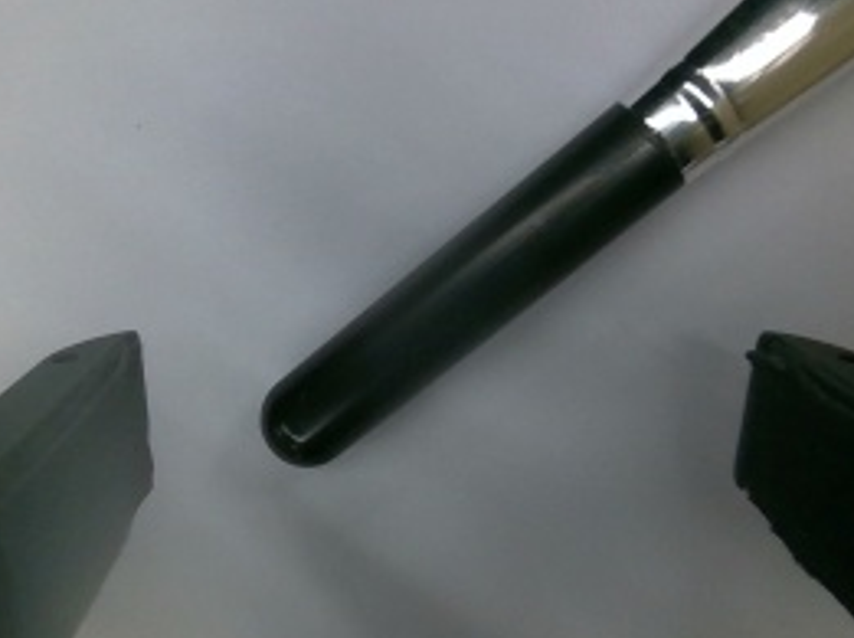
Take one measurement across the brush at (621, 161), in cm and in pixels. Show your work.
Real size: about 1.5 cm
Edge pixels: (593, 125), (653, 203)
Size in the image = sqrt((653 - 593)^2 + (203 - 125)^2) = 98 px
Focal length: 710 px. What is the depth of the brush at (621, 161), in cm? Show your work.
Distance = focal length * real size / size in the image = 710 * 1.5 / 98 = 10.9 cm
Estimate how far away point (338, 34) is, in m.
0.13
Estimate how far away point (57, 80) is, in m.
0.14
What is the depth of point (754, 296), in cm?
11.7
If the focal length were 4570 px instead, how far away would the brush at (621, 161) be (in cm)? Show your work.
Distance = focal length * real size / size in the image = 4570 * 1.5 / 98 = 69.9 cm
